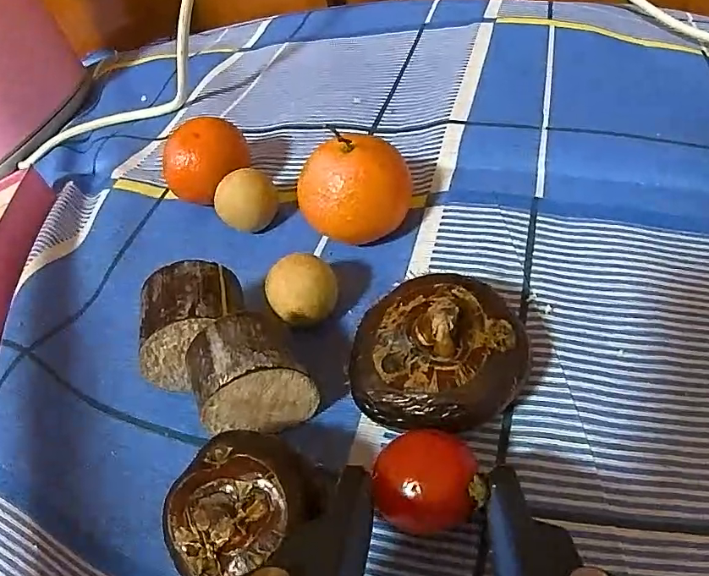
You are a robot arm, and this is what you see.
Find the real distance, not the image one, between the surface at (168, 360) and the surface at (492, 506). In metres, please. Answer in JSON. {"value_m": 0.099}
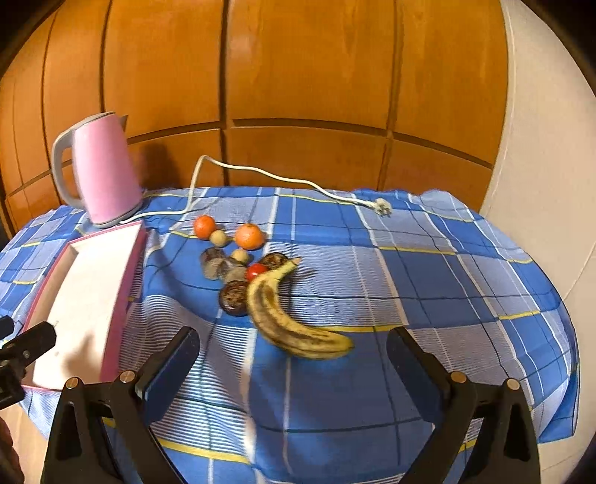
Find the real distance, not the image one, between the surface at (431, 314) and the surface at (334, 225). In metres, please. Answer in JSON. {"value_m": 0.218}
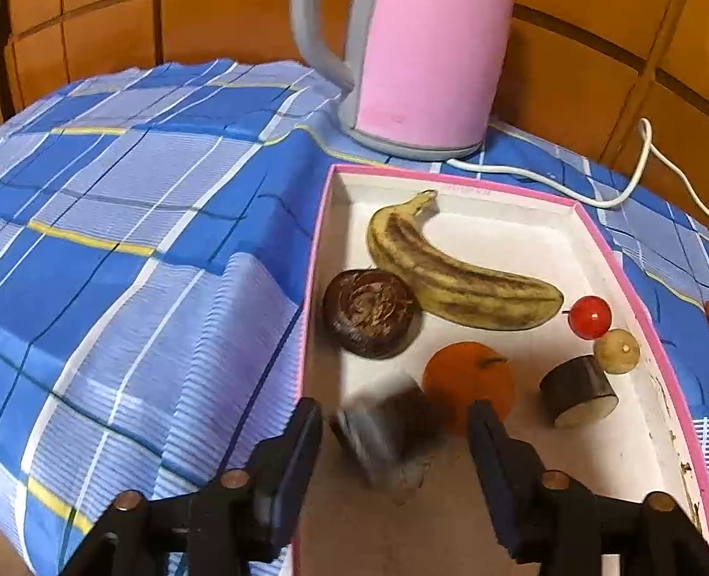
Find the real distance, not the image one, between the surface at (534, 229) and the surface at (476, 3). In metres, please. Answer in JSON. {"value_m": 0.183}
